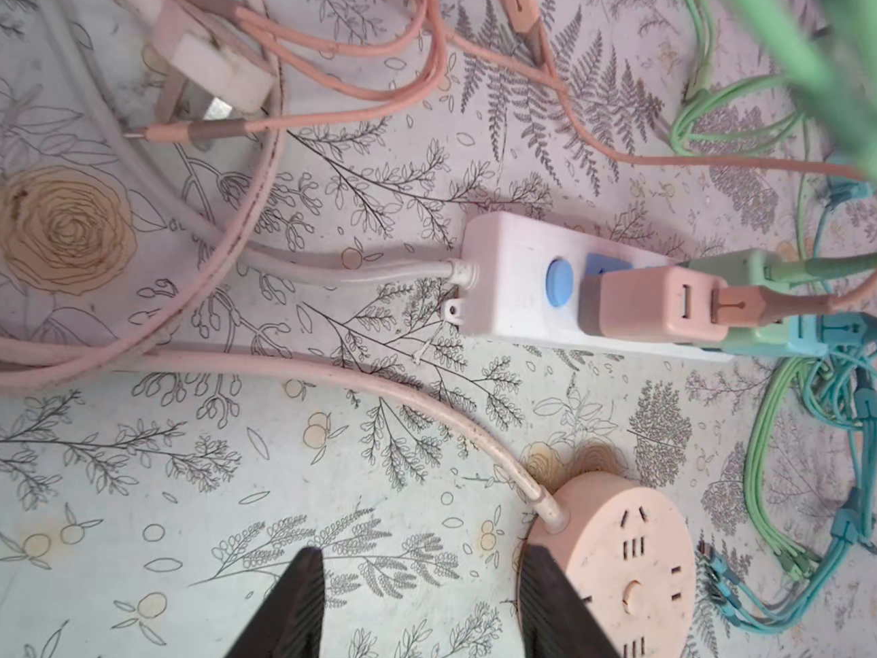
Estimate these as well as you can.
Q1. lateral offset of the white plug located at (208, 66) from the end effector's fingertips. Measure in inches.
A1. 2.5in left

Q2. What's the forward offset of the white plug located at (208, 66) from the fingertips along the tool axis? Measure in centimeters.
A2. about 9.3cm

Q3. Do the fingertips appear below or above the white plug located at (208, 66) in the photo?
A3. below

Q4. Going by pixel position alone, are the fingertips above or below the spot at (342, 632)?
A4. above

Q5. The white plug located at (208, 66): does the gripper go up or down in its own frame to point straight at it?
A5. up

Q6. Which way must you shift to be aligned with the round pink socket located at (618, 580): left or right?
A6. right

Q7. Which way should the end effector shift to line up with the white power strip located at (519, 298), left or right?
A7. right

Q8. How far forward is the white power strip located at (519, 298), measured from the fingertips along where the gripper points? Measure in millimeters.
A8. about 115mm

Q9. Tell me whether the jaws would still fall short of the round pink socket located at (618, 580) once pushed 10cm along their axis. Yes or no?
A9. no

